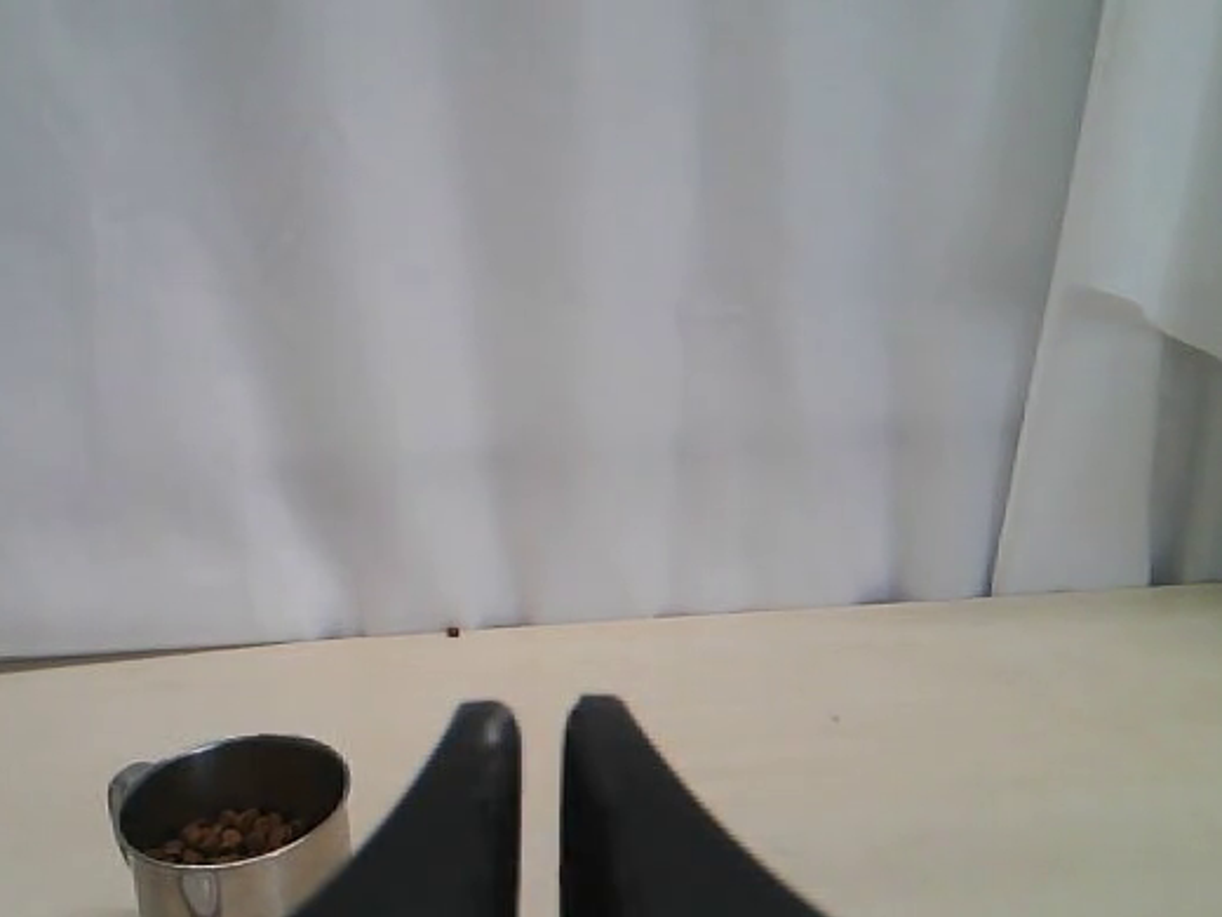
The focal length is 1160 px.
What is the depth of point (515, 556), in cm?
71.8
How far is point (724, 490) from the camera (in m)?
0.716
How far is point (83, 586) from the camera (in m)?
0.698
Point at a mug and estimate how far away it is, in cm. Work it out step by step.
Pixel: (203, 915)
Opposite edges: (134, 883), (346, 828)
Size in pixels = sqrt((346 - 134)**2 + (883 - 828)**2) = 219 px
Actual size ~ 7.3 cm
Depth = focal length * actual size / size in pixels = 1160 * 7.3 / 219 = 38.7 cm
